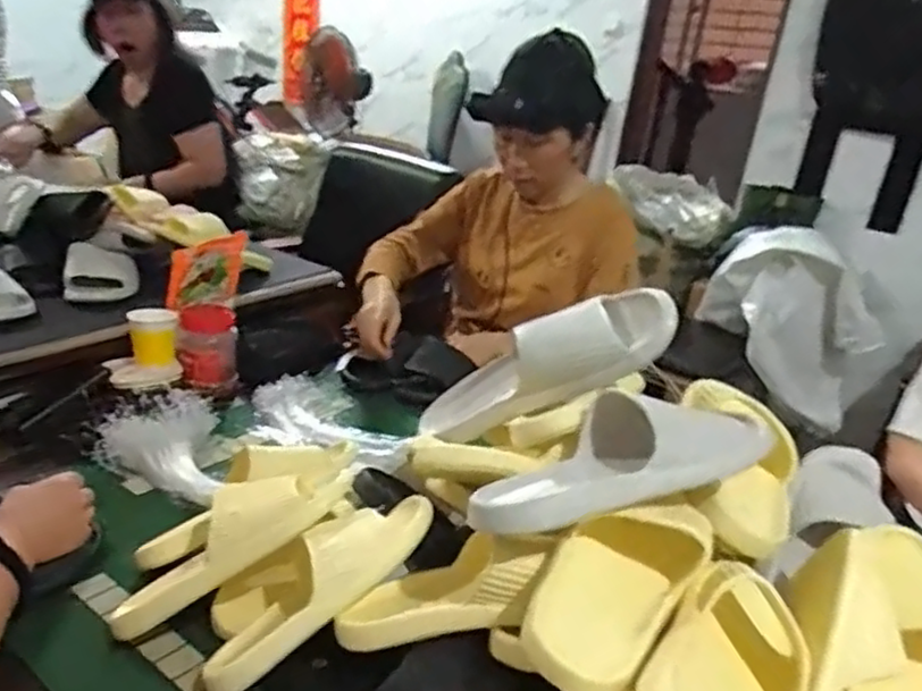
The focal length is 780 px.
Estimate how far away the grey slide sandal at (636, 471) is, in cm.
65.2
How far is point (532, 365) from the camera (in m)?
0.768
